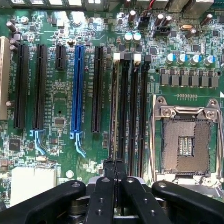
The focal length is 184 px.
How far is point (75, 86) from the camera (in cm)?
19.1
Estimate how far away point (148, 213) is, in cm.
7.5
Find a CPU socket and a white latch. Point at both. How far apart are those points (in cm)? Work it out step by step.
CPU socket: at (188, 140), depth ≈ 19.2 cm
White latch: at (116, 57), depth ≈ 17.9 cm
Difference across the image ≈ 11.3 cm
Depth difference = 19.2 - 17.9 = 1.3 cm
Straight-line distance = √(difference across the image² + depth difference²) = √(11.3² + 1.3²) = 11.4 cm
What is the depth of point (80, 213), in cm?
9.8
